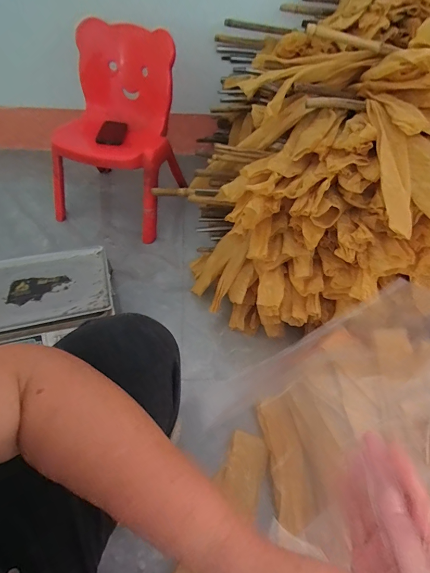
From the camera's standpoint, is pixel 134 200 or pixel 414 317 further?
pixel 134 200

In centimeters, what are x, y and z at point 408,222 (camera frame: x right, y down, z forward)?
(32.9, -10.9, 55.6)

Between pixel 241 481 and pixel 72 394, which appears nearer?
pixel 72 394

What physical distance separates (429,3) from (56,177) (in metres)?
1.128

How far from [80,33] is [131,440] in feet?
3.726

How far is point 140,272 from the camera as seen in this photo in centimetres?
105.4

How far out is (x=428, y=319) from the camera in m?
0.704

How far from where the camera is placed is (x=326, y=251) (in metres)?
0.741

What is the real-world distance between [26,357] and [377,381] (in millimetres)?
649

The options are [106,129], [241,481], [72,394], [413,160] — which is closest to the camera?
[72,394]

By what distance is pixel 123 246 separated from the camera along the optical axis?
1132 millimetres

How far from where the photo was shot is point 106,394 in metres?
0.266

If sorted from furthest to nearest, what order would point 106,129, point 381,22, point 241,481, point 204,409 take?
point 106,129 → point 381,22 → point 204,409 → point 241,481

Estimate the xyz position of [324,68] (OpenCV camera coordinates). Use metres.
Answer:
(0.271, -0.539, 0.823)

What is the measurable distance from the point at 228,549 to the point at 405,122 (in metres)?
0.718

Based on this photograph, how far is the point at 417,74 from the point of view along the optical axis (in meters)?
0.659

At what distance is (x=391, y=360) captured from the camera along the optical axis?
27.03 inches

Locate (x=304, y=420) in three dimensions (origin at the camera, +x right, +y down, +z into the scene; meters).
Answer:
(0.195, 0.292, 0.701)

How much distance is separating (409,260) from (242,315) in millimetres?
426

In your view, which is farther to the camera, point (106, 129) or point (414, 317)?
point (106, 129)

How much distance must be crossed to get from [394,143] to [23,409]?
70.9 cm

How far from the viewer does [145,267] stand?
106.0 cm

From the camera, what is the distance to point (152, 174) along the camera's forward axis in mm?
1036
